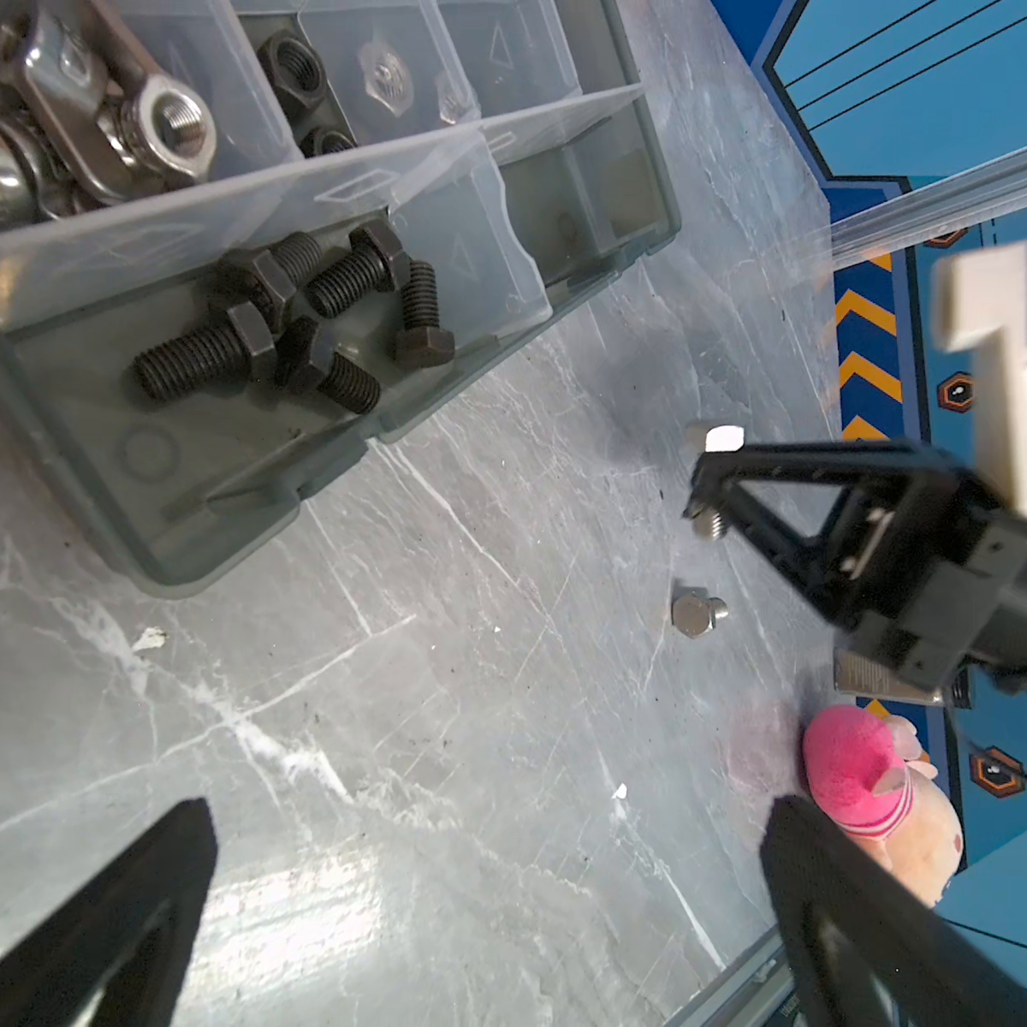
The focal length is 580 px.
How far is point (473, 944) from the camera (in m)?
0.231
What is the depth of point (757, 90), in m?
0.562
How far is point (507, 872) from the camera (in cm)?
24.7
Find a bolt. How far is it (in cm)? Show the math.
Location: (372, 269)
Opposite edges: (307, 298), (402, 244)
Size in the image = √((402 - 307)² + (298 - 244)²) = 109 px
Physical size ≈ 3.8 cm
Distance from the camera = focal length · physical size / size in the image = 580 · 3.8 / 109 = 20.2 cm
